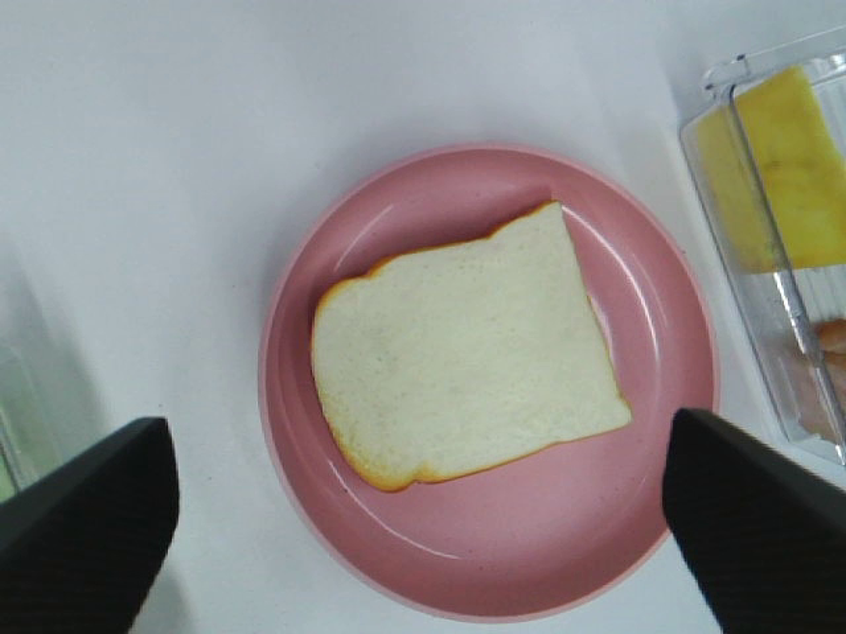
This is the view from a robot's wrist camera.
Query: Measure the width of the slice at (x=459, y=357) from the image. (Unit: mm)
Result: 127 millimeters
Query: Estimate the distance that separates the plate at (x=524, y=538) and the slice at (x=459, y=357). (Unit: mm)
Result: 95 millimeters
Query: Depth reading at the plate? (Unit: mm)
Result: 309 millimeters
